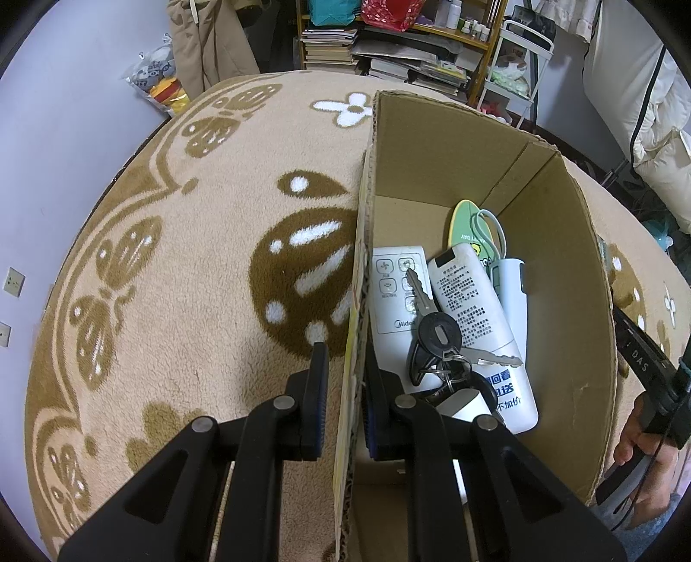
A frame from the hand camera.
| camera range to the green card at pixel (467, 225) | 20.6 centimeters |
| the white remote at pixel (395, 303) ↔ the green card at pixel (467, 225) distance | 9.7 centimeters |
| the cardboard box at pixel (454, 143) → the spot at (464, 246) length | 7.5 centimeters |
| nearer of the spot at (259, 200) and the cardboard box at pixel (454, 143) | the cardboard box at pixel (454, 143) |
